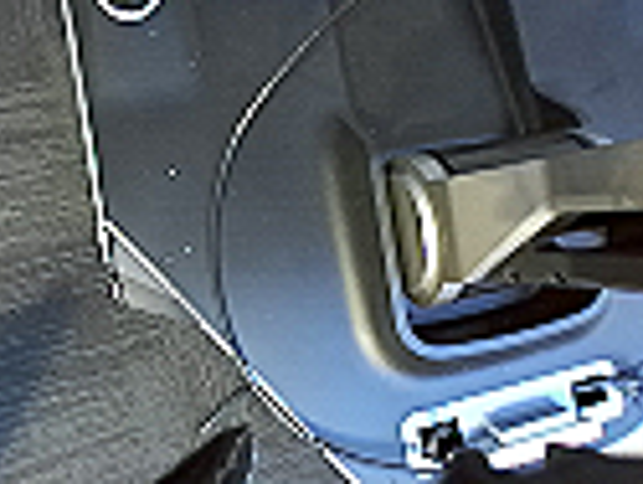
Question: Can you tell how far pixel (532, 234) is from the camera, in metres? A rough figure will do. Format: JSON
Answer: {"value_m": 0.26}

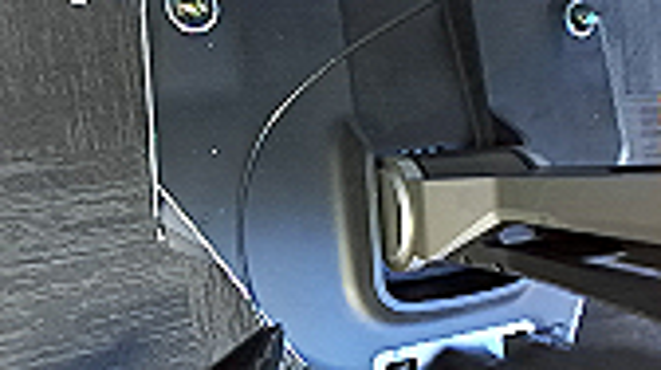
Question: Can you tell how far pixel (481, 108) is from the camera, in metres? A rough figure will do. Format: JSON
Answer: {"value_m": 0.48}

